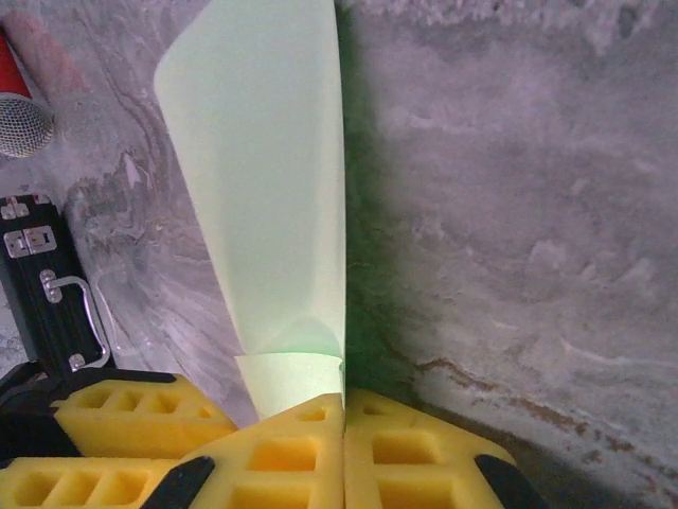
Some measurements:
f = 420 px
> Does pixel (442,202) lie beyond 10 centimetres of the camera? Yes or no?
No
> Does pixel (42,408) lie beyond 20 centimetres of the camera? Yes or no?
No
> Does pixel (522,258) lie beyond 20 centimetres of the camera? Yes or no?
No
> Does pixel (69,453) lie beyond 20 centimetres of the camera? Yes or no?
No
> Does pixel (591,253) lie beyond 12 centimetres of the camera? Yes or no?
No
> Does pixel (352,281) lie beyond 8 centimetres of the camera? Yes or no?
Yes
